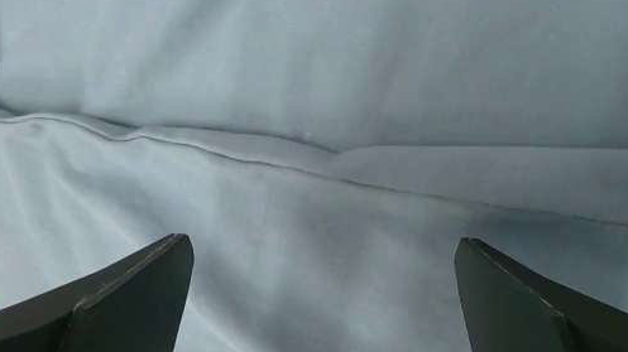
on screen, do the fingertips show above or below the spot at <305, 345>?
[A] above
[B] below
A
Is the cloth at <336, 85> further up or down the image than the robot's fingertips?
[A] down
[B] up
B
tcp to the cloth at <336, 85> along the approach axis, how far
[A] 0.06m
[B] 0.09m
A
